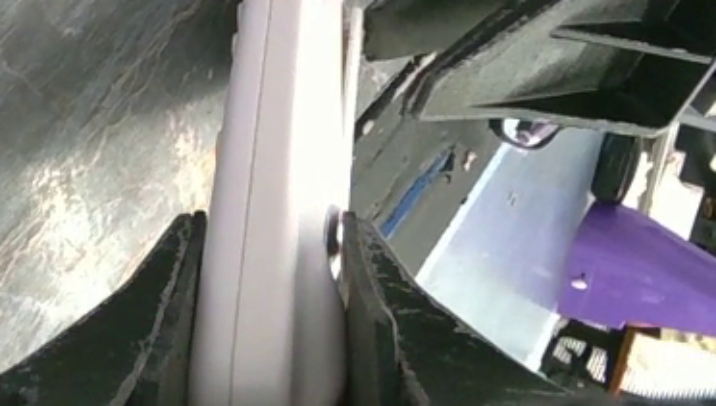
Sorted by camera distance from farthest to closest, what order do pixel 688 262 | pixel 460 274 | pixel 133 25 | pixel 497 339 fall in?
pixel 688 262 → pixel 497 339 → pixel 460 274 → pixel 133 25

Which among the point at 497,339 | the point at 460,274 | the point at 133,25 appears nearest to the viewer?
the point at 133,25

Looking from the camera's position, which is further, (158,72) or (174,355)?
(158,72)

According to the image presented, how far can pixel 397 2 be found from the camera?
0.191 metres

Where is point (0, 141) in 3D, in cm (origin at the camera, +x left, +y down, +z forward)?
(6.5, -1.1, 14.4)

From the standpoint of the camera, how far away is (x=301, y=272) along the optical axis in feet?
0.373

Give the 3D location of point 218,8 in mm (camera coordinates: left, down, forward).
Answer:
(33, -46, 191)

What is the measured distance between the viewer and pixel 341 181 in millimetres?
142

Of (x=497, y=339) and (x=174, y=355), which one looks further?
(x=497, y=339)

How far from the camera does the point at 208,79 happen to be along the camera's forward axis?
0.198 meters

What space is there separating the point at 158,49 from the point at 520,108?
0.085m

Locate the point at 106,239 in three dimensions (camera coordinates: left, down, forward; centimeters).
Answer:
(5.6, 0.8, 18.2)

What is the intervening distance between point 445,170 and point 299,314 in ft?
0.912

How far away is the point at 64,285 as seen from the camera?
0.174 meters

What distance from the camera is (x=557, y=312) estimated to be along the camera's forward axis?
2.953 ft

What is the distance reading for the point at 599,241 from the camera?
845 millimetres

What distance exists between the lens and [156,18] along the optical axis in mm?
172

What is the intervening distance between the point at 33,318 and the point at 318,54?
81 millimetres

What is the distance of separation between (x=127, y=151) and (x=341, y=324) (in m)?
0.082

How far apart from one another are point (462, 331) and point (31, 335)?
0.359 feet

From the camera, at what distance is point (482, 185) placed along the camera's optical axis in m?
0.455

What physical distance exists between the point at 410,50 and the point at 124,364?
5.40 inches

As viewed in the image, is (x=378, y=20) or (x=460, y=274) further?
(x=460, y=274)
